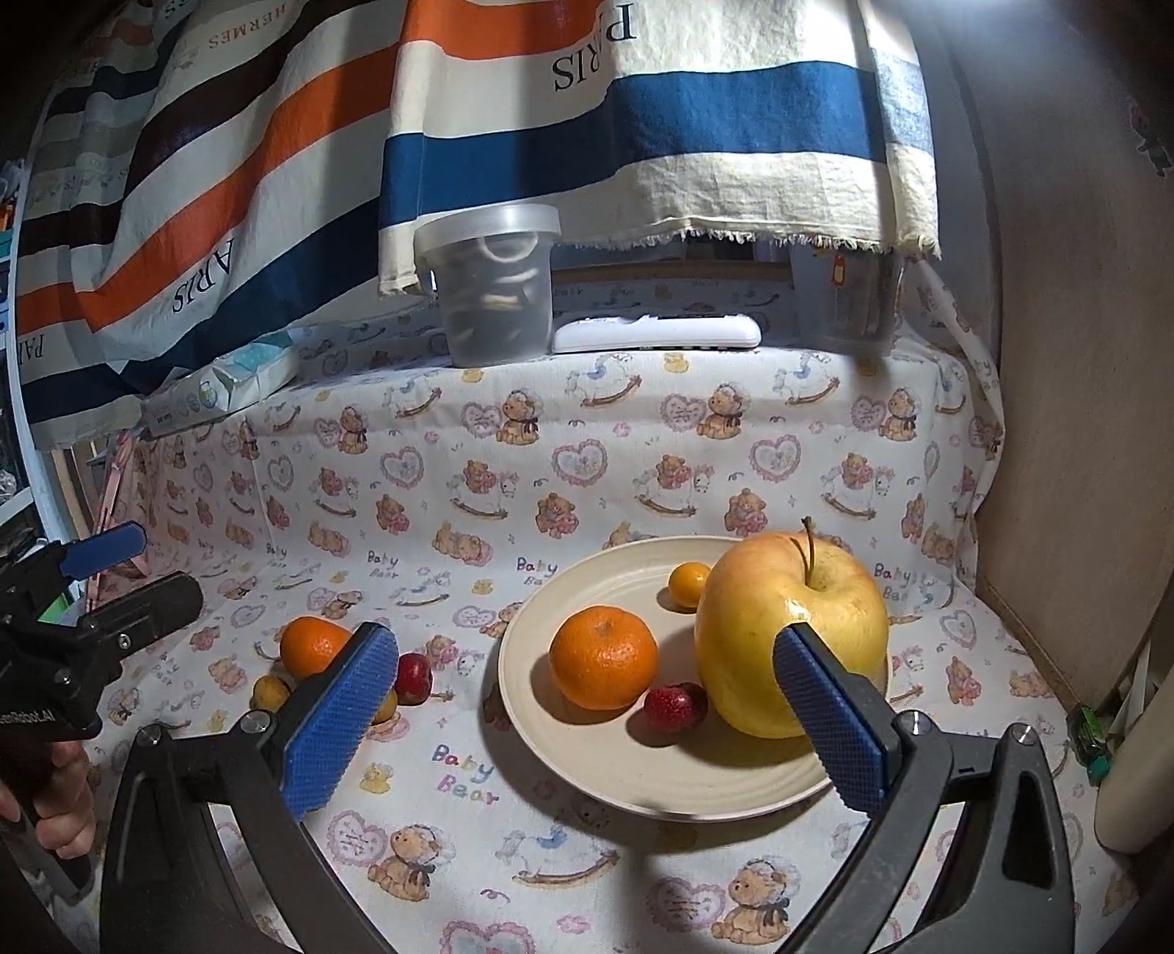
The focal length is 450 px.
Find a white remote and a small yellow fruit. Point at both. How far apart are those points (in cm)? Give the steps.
White remote: at (656, 332), depth ≈ 27.7 cm
Small yellow fruit: at (687, 583), depth ≈ 25.4 cm
Gap in the image plane ≈ 15.7 cm
Depth gap = 27.7 - 25.4 = 2.3 cm
Straight-line distance = √(gap in the image plane² + depth gap²) = √(15.7² + 2.3²) = 15.9 cm
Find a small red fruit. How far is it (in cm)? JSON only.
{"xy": [671, 706], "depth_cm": 17.2}
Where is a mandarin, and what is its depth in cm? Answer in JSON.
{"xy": [603, 657], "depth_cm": 18.5}
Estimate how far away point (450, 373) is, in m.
0.291
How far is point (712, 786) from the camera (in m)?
0.153
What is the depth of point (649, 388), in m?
0.274
